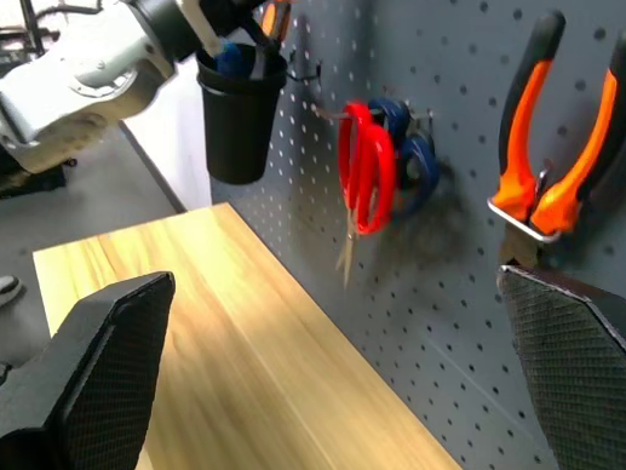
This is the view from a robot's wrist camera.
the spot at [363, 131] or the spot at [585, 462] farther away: the spot at [363, 131]
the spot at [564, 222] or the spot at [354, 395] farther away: the spot at [354, 395]
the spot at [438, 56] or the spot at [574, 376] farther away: the spot at [438, 56]
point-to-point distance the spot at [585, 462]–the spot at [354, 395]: 15.8 in
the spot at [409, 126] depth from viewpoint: 13.1 in
